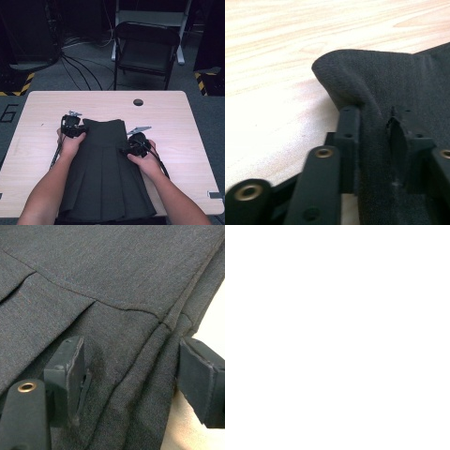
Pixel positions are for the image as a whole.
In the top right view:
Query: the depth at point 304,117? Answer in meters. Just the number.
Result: 0.133
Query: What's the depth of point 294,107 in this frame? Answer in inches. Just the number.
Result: 5.3
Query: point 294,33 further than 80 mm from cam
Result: yes
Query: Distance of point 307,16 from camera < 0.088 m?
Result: no
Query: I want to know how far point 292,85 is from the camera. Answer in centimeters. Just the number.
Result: 14.3
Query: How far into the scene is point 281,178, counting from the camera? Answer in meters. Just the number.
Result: 0.115
